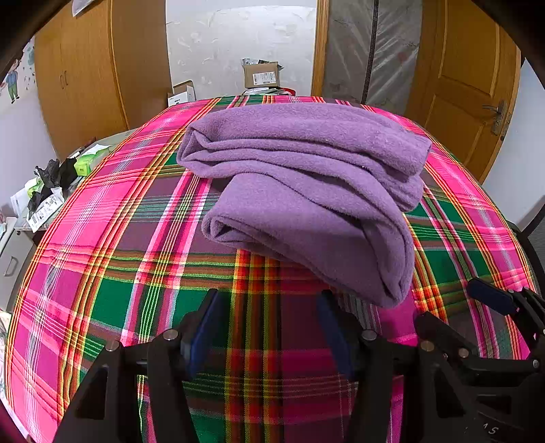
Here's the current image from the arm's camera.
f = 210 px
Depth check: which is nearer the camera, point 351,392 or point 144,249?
point 351,392
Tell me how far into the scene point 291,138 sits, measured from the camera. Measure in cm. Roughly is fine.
11
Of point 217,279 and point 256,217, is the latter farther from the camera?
no
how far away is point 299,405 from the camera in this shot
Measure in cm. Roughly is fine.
9
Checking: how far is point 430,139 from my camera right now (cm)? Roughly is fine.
36
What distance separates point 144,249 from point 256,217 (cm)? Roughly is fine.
11
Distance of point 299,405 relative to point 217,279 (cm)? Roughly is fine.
10
